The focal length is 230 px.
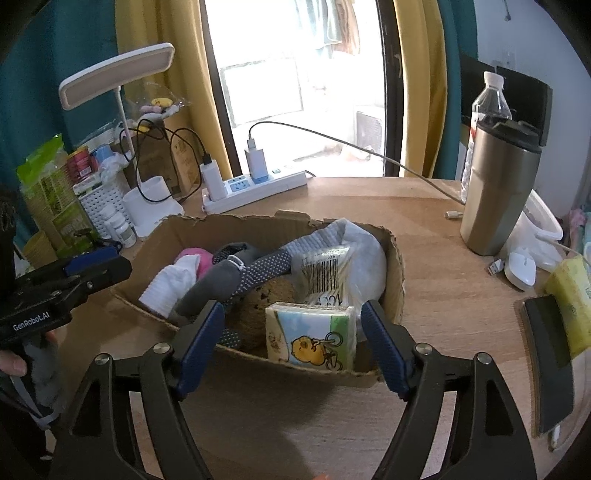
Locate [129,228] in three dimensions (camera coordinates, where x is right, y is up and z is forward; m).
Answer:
(-0.295, 0.025, 0.337)

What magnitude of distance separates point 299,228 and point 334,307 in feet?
0.299

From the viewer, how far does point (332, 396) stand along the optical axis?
0.150 m

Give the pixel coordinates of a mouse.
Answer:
[521,268]

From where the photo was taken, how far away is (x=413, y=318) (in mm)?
188

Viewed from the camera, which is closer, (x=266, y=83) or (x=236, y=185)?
(x=236, y=185)

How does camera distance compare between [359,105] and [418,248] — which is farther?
[359,105]

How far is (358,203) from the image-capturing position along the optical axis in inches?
13.61

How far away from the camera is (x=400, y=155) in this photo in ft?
3.503

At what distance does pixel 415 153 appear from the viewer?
769 mm

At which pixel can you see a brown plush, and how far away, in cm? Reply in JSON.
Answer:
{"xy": [259, 307], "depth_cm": 18.7}

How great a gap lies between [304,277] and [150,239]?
188 mm

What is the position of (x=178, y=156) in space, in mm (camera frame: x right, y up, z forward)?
(-241, 182, 421)

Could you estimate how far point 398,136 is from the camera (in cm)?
100.2

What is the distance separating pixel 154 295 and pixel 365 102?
5.579 feet

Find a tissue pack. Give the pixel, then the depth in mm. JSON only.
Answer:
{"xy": [310, 336], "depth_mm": 139}

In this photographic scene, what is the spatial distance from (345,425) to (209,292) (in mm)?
154

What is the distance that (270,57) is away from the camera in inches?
54.00

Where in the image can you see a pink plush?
(205, 263)

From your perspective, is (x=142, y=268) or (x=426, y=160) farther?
(x=426, y=160)

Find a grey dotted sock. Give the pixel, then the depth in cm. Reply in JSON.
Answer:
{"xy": [259, 270], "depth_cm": 19.9}

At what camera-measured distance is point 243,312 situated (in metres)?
0.189

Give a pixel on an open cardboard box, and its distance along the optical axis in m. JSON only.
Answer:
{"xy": [222, 225], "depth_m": 0.244}
